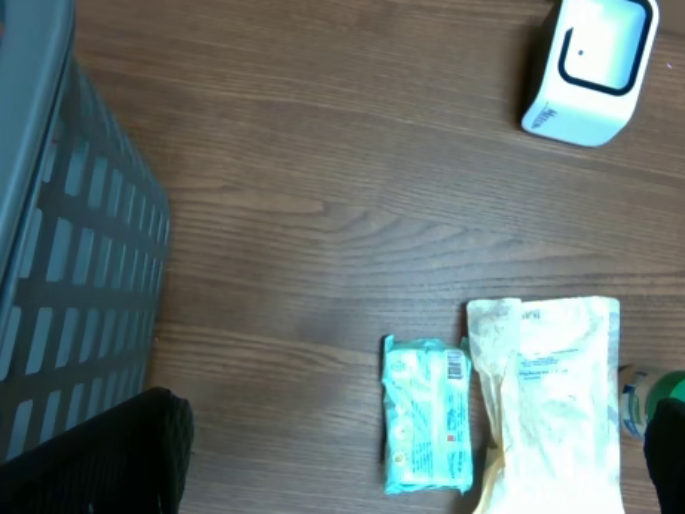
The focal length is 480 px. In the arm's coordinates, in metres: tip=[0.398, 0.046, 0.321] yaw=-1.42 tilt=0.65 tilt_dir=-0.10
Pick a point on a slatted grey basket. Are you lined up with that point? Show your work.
Slatted grey basket: at (40, 277)
Where the gripper would land if it went straight down: (341, 349)
Error right in the picture ≈ -0.123 m
Error up in the picture ≈ 0.035 m
Picture right, in the arm's axes = (cos(yaw), sin(yaw)) = (cos(-1.42), sin(-1.42)) = (0.150, -0.989)
Picture up, in the arm's axes = (-sin(yaw), cos(yaw)) = (0.989, 0.150)
Move = error right × picture right + error up × picture up = -0.123 × (0.150, -0.989) + 0.035 × (0.989, 0.150) = (0.016, 0.127) m
New position = tip + move = (0.398, 0.046) + (0.016, 0.127) = (0.414, 0.173) m
Distance to move = √(0.016² + 0.127²) = 0.128 m
Lined up (within 0.02 m)? 0.128 ≥ 0.02, so no
